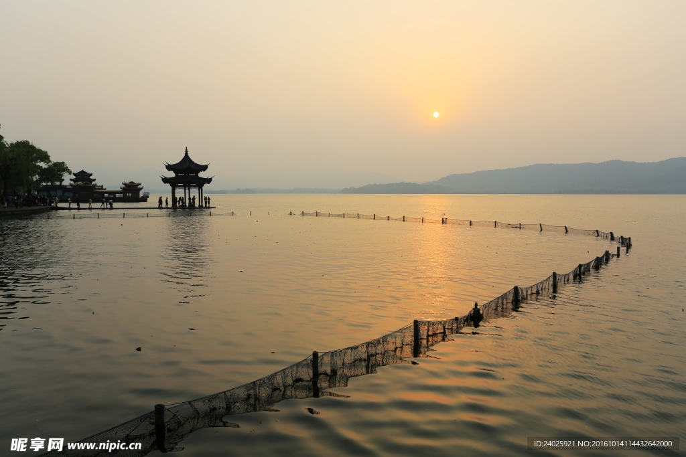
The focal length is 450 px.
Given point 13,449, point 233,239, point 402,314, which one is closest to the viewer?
point 13,449

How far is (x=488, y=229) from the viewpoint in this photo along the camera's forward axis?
6481cm

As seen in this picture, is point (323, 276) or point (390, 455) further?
point (323, 276)

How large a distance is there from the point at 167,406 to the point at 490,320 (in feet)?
41.6

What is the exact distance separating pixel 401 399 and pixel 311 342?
15.1 feet

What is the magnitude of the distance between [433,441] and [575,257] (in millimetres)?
32946

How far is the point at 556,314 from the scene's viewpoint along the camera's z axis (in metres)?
18.6

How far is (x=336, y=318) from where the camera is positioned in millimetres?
17406

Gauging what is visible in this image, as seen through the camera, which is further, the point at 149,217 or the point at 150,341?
the point at 149,217

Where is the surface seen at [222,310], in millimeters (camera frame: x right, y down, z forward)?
(-4893, 3326, 18438)

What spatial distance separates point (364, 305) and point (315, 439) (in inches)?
423

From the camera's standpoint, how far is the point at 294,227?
215 ft

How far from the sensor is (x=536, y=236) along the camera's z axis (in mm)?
53625

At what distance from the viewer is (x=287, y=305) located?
1938 cm

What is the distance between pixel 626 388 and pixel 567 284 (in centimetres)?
1419

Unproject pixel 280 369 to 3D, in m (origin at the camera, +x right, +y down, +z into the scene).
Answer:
(-1.71, 3.87, 12.40)

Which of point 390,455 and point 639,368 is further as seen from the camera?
point 639,368

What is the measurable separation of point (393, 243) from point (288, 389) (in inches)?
1393

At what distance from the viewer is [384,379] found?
11.8 metres

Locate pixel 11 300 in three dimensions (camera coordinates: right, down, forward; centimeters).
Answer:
(-1405, 306, 1917)

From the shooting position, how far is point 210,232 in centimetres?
5334

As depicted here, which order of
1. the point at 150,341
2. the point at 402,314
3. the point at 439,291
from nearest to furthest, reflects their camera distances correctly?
the point at 150,341, the point at 402,314, the point at 439,291

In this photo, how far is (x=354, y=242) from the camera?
45.8 meters
